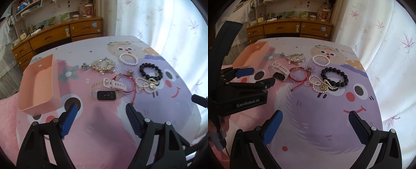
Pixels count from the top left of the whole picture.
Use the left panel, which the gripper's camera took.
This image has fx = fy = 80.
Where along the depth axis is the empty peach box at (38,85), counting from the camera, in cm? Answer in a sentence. I'd estimate 20.9 cm.
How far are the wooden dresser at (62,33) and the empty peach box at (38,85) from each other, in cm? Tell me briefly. Just about 73.2 cm.
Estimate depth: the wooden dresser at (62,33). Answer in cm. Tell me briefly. Looks like 67.3 cm.
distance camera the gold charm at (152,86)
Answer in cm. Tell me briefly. Around 20.6 cm.
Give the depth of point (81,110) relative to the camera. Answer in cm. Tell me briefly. 17.1 cm from the camera.
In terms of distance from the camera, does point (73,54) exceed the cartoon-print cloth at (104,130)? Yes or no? Yes
